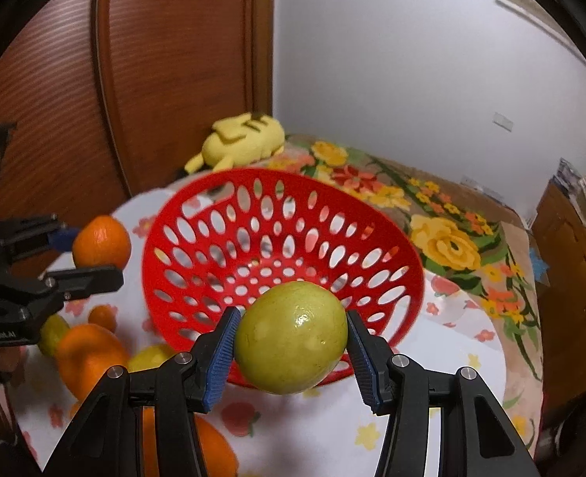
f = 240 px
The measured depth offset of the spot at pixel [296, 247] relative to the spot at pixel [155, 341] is 9.2 centimeters.
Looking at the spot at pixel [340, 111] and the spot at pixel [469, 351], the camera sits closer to the spot at pixel [469, 351].
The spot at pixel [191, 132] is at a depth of 86.8 centimeters.
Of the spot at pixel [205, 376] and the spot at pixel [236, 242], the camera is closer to the spot at pixel [205, 376].
